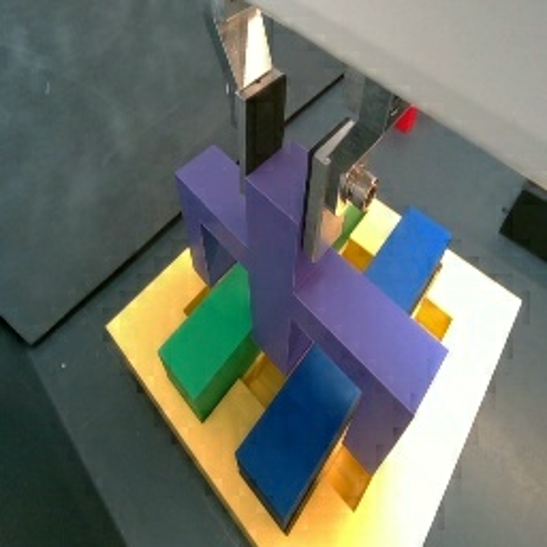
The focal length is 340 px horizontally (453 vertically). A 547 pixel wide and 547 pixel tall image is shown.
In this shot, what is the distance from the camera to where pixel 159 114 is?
0.361m

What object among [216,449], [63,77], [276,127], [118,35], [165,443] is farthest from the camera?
[118,35]

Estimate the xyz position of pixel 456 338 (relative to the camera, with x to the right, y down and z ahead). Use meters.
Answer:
(0.139, 0.035, 0.244)

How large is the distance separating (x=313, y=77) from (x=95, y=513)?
0.461 meters

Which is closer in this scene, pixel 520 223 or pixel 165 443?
pixel 165 443

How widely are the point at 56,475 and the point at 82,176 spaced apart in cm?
20.4

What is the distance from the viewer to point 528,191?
0.328 metres

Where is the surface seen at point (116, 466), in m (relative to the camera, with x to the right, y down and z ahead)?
(-0.116, 0.111, 0.256)

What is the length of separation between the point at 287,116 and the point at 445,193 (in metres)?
0.215

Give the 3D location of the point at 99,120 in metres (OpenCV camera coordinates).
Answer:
(-0.166, -0.116, 0.329)

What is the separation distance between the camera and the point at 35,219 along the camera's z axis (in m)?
0.301

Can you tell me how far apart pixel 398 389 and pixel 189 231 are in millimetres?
149

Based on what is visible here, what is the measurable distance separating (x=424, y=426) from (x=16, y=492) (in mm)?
237

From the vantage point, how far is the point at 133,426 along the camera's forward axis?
271mm

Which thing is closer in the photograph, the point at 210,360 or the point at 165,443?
the point at 210,360

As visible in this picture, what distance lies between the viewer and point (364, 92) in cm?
9.7

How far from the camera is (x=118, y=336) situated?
25.0 cm

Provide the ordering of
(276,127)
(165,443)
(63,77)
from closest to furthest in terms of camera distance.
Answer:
(276,127)
(165,443)
(63,77)

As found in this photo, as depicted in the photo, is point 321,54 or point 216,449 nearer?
point 216,449

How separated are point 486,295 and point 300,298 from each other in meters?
0.188

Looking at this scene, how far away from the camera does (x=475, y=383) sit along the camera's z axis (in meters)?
0.227

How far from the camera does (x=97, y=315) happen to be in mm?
323

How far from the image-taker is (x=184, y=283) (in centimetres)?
27.2
